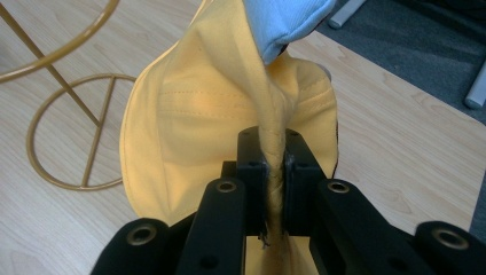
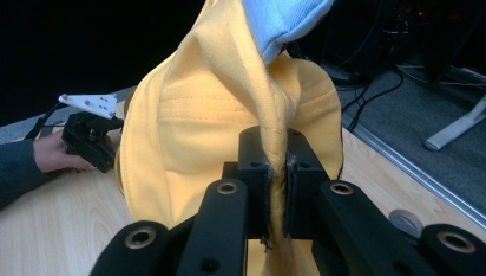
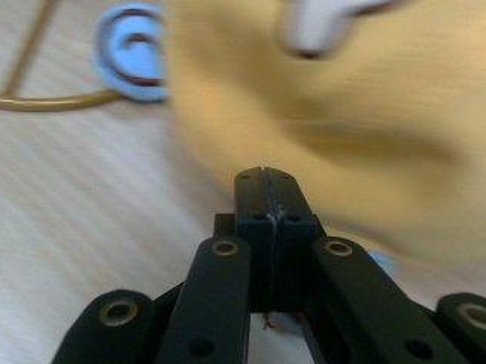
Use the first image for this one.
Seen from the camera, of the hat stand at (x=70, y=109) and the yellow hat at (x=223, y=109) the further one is the hat stand.
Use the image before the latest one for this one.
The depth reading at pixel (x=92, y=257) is thirty-six centimetres.
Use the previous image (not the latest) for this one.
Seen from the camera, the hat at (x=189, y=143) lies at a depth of fourteen centimetres.
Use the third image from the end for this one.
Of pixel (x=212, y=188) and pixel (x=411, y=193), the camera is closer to pixel (x=212, y=188).
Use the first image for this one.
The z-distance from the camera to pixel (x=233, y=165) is nine centimetres.
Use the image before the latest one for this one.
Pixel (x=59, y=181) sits forty-five centimetres from the camera.
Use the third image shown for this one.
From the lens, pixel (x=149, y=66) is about fifteen centimetres away.
